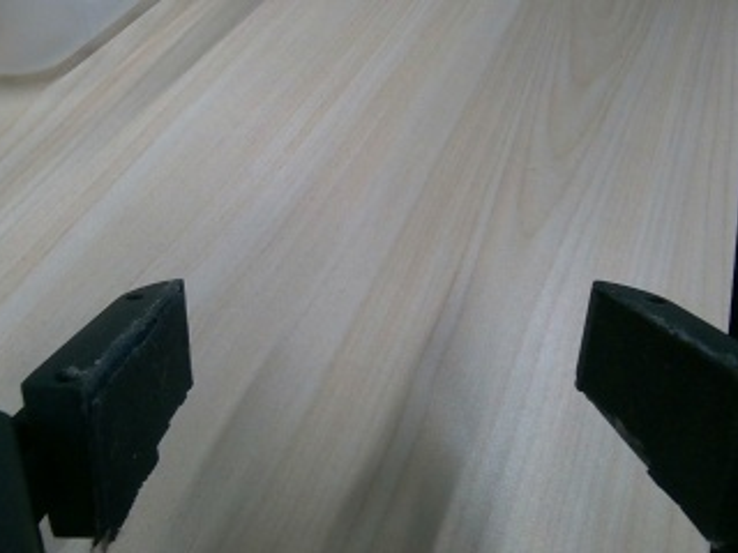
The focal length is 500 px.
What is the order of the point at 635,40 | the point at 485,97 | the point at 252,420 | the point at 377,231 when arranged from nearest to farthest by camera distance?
the point at 252,420 → the point at 377,231 → the point at 485,97 → the point at 635,40

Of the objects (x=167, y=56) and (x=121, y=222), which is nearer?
(x=121, y=222)

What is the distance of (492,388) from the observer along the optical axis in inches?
5.56

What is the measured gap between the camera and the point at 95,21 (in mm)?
161

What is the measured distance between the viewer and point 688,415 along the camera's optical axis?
7.4 centimetres

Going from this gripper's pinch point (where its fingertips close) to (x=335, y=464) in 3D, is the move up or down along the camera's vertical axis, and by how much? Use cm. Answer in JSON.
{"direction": "down", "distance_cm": 3.9}

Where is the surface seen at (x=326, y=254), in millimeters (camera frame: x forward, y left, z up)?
(150, 13, 7)

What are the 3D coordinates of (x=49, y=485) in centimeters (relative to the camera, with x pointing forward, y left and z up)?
(6.1, 4.1, -2.7)

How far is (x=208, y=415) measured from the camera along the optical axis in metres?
0.123

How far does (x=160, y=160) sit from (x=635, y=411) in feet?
0.466

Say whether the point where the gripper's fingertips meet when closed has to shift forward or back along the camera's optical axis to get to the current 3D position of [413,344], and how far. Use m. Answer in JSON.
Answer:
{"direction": "forward", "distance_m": 0.029}

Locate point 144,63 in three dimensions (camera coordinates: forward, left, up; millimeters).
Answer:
(170, 79, 75)

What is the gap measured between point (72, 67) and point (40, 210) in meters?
0.058

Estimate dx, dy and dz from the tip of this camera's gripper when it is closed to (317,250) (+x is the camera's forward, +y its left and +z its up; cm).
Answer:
(3.6, 1.9, 1.6)

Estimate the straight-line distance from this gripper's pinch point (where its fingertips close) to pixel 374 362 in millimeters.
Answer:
29

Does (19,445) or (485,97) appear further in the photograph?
(485,97)

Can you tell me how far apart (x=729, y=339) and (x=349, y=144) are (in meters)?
0.125

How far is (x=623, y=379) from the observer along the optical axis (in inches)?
3.44

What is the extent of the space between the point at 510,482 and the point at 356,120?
124 millimetres

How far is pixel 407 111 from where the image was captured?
0.183 metres

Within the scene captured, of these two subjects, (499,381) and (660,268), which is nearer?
(499,381)

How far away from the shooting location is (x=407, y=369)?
139 millimetres

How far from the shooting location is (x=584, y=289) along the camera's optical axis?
162mm

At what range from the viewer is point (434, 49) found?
201 mm

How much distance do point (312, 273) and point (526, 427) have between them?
0.240 ft

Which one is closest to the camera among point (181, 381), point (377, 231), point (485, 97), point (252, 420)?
point (181, 381)

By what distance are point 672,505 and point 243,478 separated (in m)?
0.112
